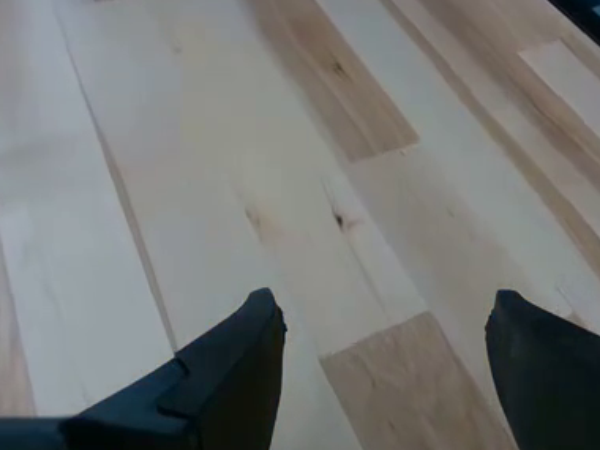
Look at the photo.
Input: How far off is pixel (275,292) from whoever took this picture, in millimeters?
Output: 190 millimeters
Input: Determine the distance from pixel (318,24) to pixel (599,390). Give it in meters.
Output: 0.254 meters
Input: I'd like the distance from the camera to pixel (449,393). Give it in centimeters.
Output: 17.2 centimeters
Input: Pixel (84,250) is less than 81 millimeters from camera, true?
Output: no
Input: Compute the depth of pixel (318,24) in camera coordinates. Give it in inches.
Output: 11.0 inches
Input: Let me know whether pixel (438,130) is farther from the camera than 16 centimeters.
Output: yes
